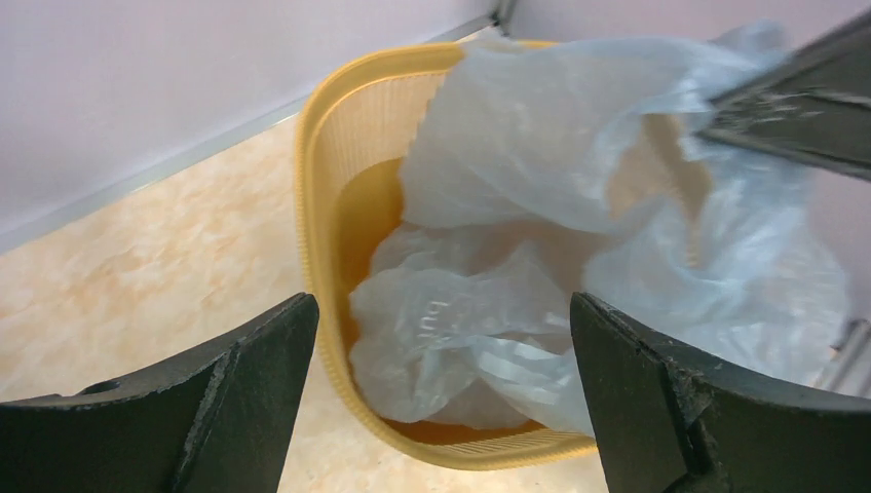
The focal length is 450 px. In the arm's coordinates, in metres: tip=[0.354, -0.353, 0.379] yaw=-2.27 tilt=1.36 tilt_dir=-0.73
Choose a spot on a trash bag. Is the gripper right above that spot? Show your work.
Trash bag: pixel (561, 205)
Where the gripper would land: (411, 385)
Gap right in the picture ≈ 0.066 m
Gap up in the picture ≈ 0.071 m
Picture right, in the arm's axes = (cos(yaw), sin(yaw)) = (cos(-2.27), sin(-2.27)) = (-0.644, -0.765)
Picture up, in the arm's axes = (-sin(yaw), cos(yaw)) = (0.765, -0.644)
Move = gap right * picture right + gap up * picture up = 0.066 * (-0.644, -0.765) + 0.071 * (0.765, -0.644) = (0.012, -0.096) m
Target = tip + move = (0.354, -0.353) + (0.012, -0.096) = (0.366, -0.449) m
Length of the move = sqrt(0.012^2 + (-0.096)^2) = 0.097 m
Lined up (within 0.02 m)? 0.097 >= 0.02, so no
